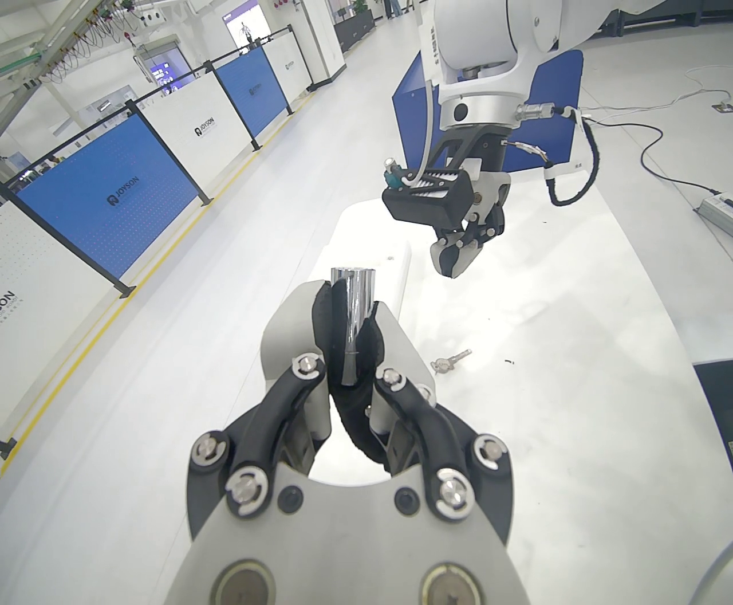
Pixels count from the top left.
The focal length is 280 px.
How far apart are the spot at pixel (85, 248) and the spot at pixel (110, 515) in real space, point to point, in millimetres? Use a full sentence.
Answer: The distance separating the spot at pixel (85, 248) and the spot at pixel (110, 515) is roughly 2175 mm.
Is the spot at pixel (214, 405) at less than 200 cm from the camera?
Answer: yes
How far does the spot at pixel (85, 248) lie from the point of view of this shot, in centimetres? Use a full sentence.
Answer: Relative to the camera, the spot at pixel (85, 248) sits at a depth of 220.7 cm.
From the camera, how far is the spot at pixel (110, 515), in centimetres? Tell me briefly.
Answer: The depth of the spot at pixel (110, 515) is 109.4 cm.
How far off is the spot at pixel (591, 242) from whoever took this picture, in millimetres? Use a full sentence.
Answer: Measured from the camera, the spot at pixel (591, 242) is 454 mm away.
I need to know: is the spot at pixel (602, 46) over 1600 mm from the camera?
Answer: yes
